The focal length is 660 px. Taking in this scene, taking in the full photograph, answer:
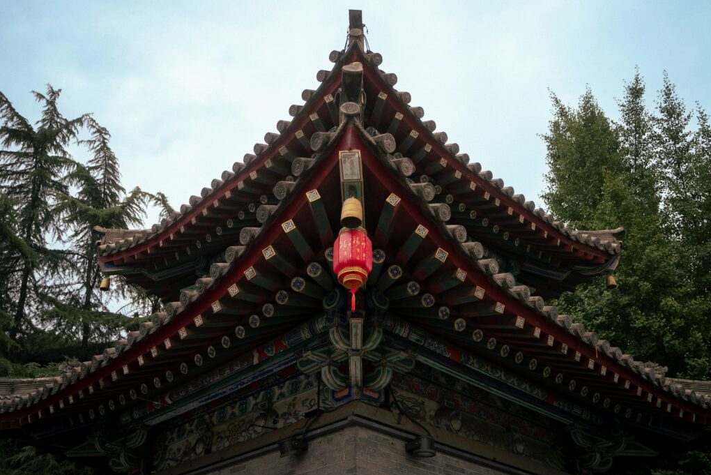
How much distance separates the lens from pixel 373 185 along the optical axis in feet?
15.3

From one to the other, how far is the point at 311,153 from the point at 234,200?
1.20m

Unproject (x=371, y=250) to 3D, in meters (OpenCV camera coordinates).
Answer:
(0.12, 0.10, 4.73)

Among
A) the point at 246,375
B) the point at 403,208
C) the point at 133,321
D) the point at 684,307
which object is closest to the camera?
the point at 403,208

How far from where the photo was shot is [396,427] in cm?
541

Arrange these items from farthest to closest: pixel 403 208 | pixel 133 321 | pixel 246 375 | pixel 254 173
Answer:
pixel 133 321 → pixel 254 173 → pixel 246 375 → pixel 403 208

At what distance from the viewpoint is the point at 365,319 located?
5316 millimetres

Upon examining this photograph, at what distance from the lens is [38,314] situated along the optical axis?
20.1 meters

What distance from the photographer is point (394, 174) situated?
4.57 meters

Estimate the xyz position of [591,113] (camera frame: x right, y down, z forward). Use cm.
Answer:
(876, -461, 2434)

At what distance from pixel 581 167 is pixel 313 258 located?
63.8ft

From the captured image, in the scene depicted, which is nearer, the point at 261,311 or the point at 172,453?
the point at 261,311

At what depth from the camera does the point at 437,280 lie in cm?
514

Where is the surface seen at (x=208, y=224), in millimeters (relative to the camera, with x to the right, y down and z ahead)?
(-1801, -163, 8049)

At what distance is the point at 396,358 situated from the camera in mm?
5468

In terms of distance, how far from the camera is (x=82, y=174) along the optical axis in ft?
72.4

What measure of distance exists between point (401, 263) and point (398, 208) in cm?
56

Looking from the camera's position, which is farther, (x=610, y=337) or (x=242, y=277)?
(x=610, y=337)

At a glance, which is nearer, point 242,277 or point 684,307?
point 242,277

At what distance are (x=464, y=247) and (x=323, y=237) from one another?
3.46 feet

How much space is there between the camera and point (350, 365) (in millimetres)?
5230

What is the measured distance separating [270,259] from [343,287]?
2.12ft

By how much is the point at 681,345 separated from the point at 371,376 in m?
12.3
